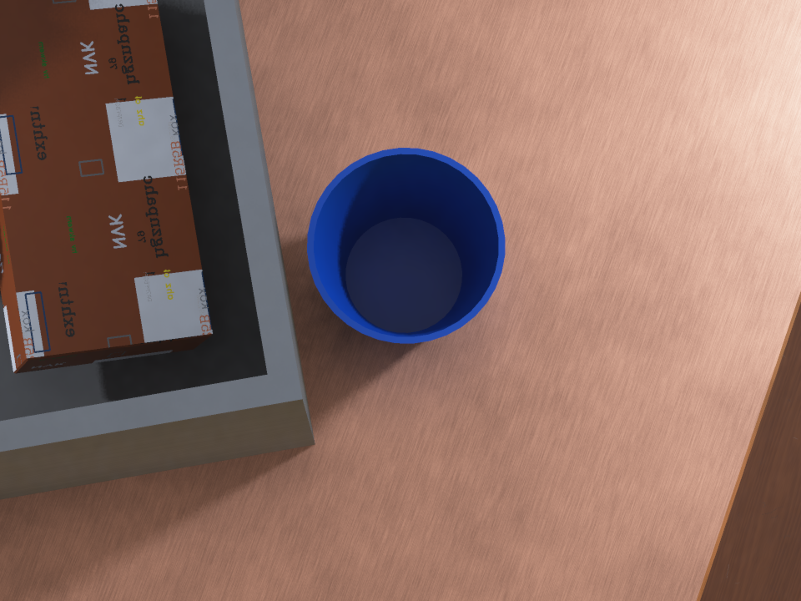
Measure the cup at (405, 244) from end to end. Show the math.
Actual span ≈ 8.9 cm
Endpoints: (312, 276), (499, 214)
Apparent span = √((499 - 312)² + (276 - 214)²) = 197 px
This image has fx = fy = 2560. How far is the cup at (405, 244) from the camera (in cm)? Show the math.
Distance from the camera = focal length × actual span / apparent span = 2560 × 8.9 / 197 = 115.7 cm
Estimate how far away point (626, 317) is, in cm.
125.4
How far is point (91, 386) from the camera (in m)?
1.244
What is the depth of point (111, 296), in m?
1.197
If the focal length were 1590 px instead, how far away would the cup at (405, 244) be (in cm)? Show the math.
Distance from the camera = focal length × actual span / apparent span = 1590 × 8.9 / 197 = 71.8 cm
